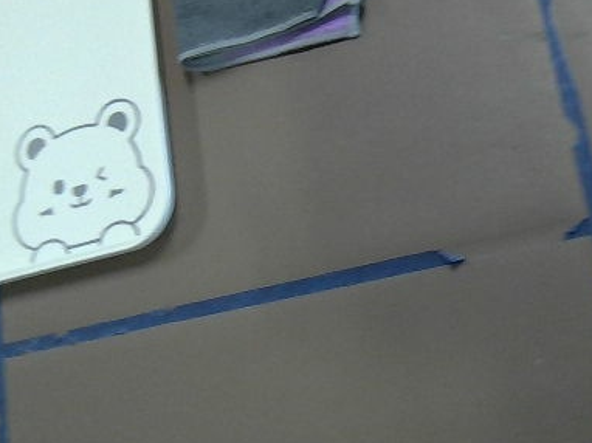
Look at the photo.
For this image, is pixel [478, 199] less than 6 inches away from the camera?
No.
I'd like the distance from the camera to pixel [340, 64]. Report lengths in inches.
The camera is 17.8 inches from pixel [340, 64].
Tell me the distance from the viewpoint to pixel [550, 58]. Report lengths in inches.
Looks like 15.4 inches.
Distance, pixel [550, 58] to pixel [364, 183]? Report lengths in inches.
approx 5.0 inches
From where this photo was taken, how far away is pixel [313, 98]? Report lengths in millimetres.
457 millimetres from the camera.
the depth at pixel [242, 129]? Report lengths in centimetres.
Close to 48.1 centimetres.
